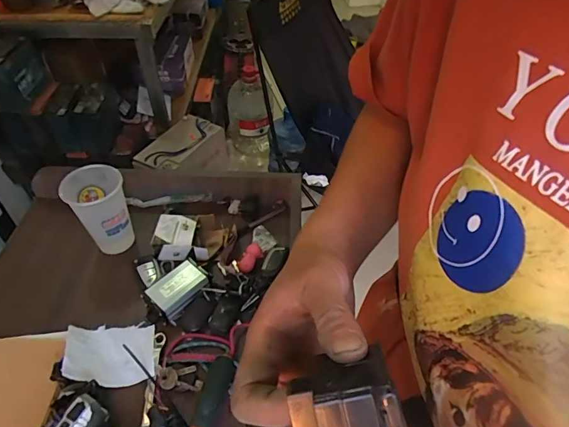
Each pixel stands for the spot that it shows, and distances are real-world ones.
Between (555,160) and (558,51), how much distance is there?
0.04 metres

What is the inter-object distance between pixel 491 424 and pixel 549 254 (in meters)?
0.09

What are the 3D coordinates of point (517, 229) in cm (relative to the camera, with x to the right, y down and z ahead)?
(10.4, 0.7, 17.7)

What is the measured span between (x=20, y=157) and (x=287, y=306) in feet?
4.80

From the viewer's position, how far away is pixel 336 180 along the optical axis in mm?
342

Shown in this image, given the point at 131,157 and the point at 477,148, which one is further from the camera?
the point at 131,157

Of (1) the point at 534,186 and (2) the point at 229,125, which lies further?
(2) the point at 229,125

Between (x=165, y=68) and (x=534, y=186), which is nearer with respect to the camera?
(x=534, y=186)

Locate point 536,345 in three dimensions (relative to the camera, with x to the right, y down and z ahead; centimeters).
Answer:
(11.0, 5.8, 17.4)

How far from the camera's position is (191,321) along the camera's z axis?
0.59 m

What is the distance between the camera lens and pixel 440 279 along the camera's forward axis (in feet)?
0.72

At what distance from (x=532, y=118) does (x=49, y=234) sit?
0.70 metres

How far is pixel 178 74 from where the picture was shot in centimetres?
173.3

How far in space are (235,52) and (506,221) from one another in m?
2.23

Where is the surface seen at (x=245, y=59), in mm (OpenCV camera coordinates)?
(-214, -854, 2224)

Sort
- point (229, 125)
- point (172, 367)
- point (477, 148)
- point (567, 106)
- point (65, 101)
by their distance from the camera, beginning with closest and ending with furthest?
point (567, 106)
point (477, 148)
point (172, 367)
point (65, 101)
point (229, 125)

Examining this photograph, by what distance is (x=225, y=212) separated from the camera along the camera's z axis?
73.5 cm

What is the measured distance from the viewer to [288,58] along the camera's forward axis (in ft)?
4.74

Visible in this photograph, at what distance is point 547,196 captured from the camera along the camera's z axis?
0.17 m

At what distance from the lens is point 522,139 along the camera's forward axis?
174 millimetres

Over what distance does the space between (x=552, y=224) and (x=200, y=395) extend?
1.547ft

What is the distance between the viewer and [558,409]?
0.17 m

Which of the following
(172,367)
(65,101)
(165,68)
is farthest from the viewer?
(165,68)
